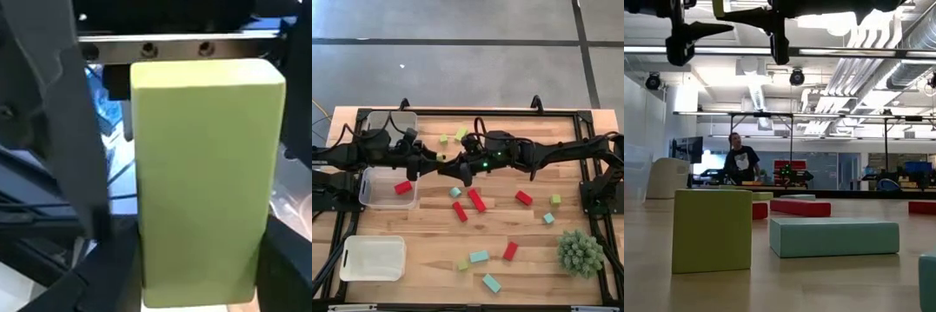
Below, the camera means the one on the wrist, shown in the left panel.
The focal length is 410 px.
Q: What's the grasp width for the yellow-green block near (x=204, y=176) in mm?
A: about 29 millimeters
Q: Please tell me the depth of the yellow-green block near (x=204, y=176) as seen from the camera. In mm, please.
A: about 88 millimeters
